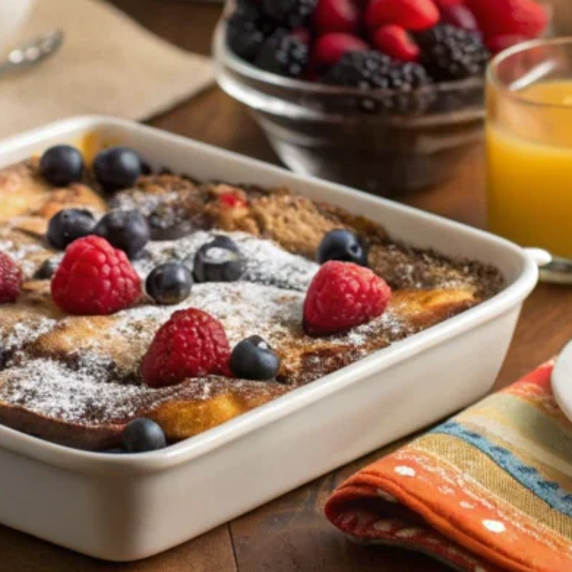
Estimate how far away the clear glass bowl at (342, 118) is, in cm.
125.0
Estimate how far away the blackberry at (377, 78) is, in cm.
123.5
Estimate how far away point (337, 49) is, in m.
1.255
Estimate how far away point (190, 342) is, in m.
1.068
